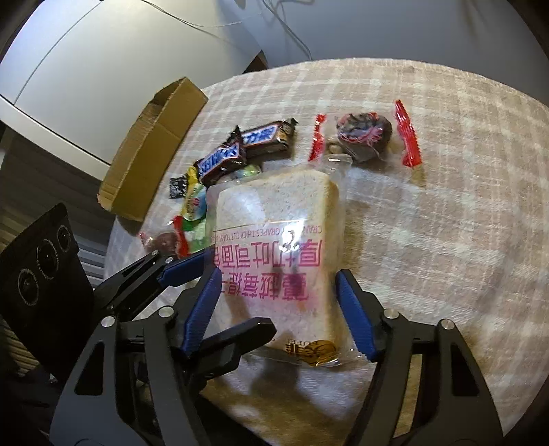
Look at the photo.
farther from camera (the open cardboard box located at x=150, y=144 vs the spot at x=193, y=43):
spot at x=193, y=43
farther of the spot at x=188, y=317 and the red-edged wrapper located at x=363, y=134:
red-edged wrapper located at x=363, y=134
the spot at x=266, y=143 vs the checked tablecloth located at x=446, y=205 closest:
checked tablecloth located at x=446, y=205
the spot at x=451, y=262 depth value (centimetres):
9.7
